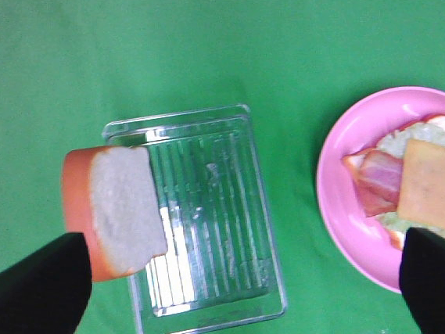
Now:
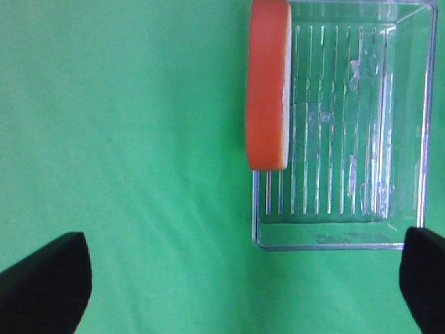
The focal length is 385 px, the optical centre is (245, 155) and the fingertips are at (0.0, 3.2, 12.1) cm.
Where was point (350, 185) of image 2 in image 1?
[231, 267]
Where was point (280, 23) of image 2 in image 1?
[84, 171]
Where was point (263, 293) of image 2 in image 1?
out of view
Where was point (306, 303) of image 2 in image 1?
out of view
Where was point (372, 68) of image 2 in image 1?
[227, 166]
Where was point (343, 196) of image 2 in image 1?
[227, 278]
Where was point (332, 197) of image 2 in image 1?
[217, 281]
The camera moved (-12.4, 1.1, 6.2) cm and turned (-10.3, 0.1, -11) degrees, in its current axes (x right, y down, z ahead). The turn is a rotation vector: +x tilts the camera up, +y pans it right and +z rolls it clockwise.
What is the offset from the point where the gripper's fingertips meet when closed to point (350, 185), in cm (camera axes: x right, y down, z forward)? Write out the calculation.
In image 1: (231, 267)
Lens distortion: small
Corrected for the turn = (231, 267) rotated by (10.3, -0.1, 11) degrees = (217, 191)
Parallax in x = 217 - 350 = -133 px
Pixels from centre = 217 - 245 = -28 px
Depth = (focal length * move right - pixels from centre * move ahead) / parallax = (385 * (-12.4) - (-28) * 6.2) / (-133) = (-4774 - (-173.6)) / (-133) = -4600.4 / (-133) = 34.6 cm
Right of the camera = (x - centre x) * depth / focal length = (350 - 245) * 34.6 / 385 = 9.4 cm
Down from the camera = (y - centre y) * depth / focal length = (185 - 155) * 34.6 / 385 = 2.7 cm
From the fingertips = (right, down, depth) - fingertips = (9.4, 2.7, 34.6) - (0.0, 3.2, 12.1) = (9.4, -0.5, 22.5) cm
Would the fingertips close on that exact spot? no
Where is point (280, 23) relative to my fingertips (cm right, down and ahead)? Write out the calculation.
In image 1: (84, 171)
Lens distortion: small
Corrected for the turn = (84, 171) rotated by (10.3, -0.1, 11) degrees = (87, 70)
Parallax in x = 87 - 280 = -193 px
Pixels from centre = 87 - 245 = -158 px
Depth = (focal length * move right - pixels from centre * move ahead) / parallax = (385 * (-12.4) - (-158) * 6.2) / (-193) = (-4774 - (-979.6)) / (-193) = -3794.4 / (-193) = 19.7 cm
Right of the camera = (x - centre x) * depth / focal length = (280 - 245) * 19.7 / 385 = 1.8 cm
Down from the camera = (y - centre y) * depth / focal length = (23 - 155) * 19.7 / 385 = -6.8 cm
From the fingertips = (right, down, depth) - fingertips = (1.8, -6.8, 19.7) - (0.0, 3.2, 12.1) = (1.8, -10.0, 7.6) cm
Would the fingertips close on that exact spot? no
